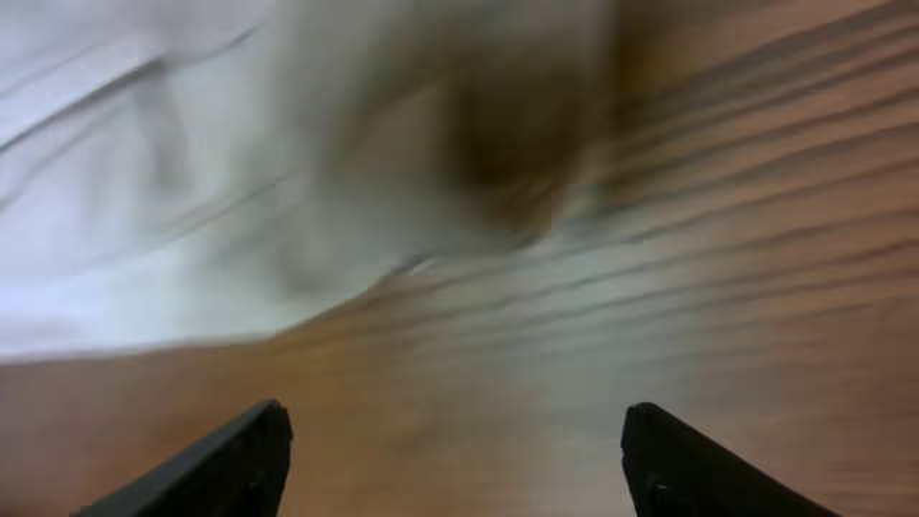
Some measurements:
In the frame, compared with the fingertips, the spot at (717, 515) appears lower.
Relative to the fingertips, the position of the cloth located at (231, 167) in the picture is higher.
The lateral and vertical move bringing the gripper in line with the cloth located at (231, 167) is 5.3 cm to the left and 4.5 cm up.
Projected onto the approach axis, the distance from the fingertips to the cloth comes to 3.6 cm.
